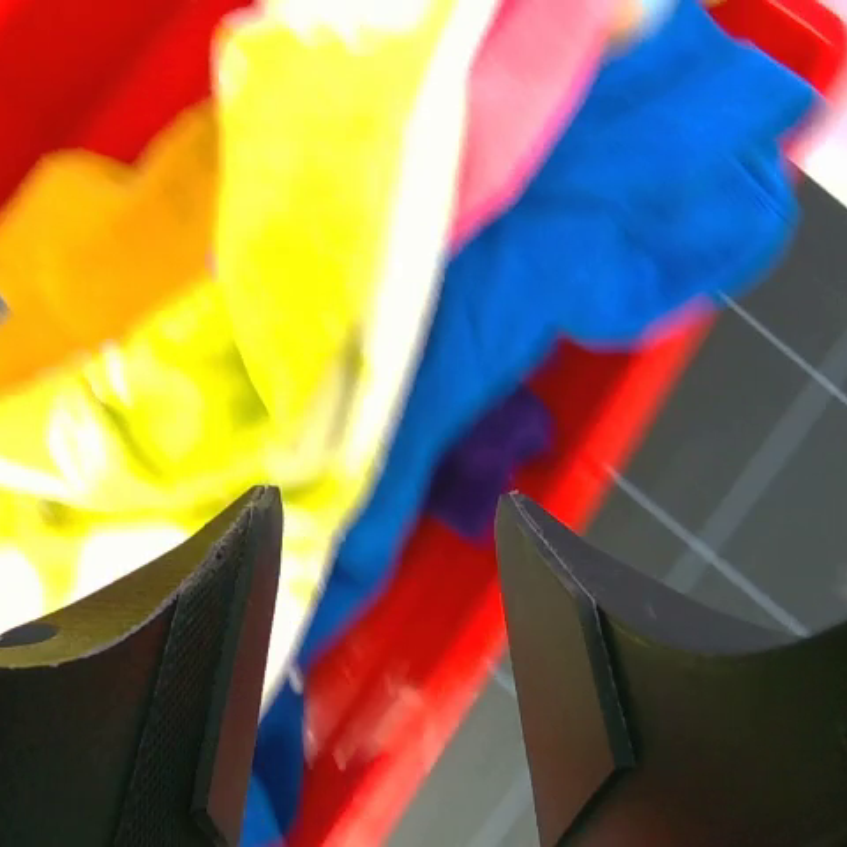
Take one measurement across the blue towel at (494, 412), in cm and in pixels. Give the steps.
Real size ≈ 28.6 cm
Opposite edges: (302, 660), (769, 61)
Size in the image = sqrt((769 - 302)^2 + (660 - 61)^2) = 760 px
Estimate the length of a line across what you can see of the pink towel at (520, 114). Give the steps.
Real size ≈ 3.2 cm
Opposite edges: (470, 91), (561, 133)
Size in the image = sqrt((561 - 470)^2 + (133 - 91)^2) = 100 px
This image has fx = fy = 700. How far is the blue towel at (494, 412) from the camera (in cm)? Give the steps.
Depth = focal length * real size / size in the image = 700 * 28.6 / 760 = 26.3 cm
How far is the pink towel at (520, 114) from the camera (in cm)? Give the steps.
Depth = focal length * real size / size in the image = 700 * 3.2 / 100 = 22.4 cm
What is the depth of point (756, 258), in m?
0.244
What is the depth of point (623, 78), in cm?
24.5
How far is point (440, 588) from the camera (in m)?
0.303
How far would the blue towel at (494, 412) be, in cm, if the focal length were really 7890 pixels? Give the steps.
Depth = focal length * real size / size in the image = 7890 * 28.6 / 760 = 296.9 cm
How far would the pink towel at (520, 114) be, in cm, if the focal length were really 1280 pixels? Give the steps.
Depth = focal length * real size / size in the image = 1280 * 3.2 / 100 = 41.0 cm
